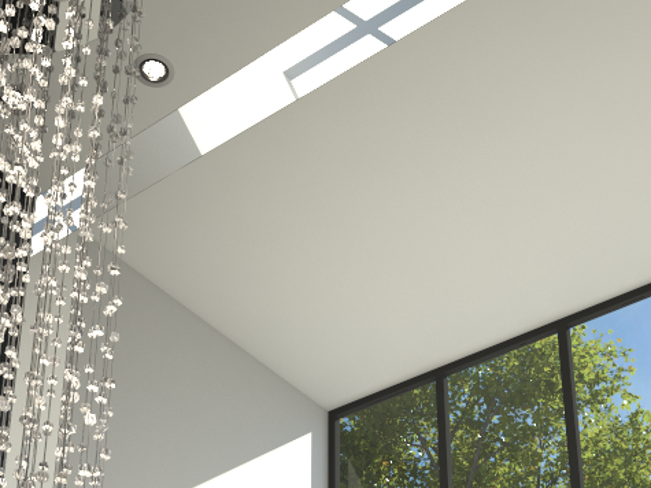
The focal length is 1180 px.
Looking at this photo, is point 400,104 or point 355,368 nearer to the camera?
point 400,104

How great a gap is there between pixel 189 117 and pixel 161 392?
1.54 meters

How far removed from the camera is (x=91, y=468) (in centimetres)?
367

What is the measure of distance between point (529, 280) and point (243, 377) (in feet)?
6.08

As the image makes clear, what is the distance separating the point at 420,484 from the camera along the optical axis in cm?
743

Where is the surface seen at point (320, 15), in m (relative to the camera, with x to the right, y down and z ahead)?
(-0.02, -0.95, 5.78)

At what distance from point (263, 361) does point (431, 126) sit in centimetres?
219

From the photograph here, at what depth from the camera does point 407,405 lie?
7.86m

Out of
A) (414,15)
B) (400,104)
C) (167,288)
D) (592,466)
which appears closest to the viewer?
(414,15)

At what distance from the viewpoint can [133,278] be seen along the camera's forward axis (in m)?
7.05

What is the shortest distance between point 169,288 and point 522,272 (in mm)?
2063

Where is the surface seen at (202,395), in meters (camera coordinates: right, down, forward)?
(-0.74, 0.87, 7.12)

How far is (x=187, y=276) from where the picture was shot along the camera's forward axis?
7137mm

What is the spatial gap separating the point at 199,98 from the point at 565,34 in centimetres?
172

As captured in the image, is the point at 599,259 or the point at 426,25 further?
the point at 599,259

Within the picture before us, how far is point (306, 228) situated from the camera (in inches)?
269

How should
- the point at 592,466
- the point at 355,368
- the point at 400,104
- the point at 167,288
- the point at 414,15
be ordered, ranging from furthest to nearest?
the point at 355,368 > the point at 167,288 > the point at 592,466 > the point at 400,104 > the point at 414,15

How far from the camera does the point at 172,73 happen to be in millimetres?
6017

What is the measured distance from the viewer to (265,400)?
7.66 metres

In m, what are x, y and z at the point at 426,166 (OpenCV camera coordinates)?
(0.52, -0.37, 6.47)

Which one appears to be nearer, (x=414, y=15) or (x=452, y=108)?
(x=414, y=15)

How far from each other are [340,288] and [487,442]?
1.29 m

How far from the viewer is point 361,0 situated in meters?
5.72
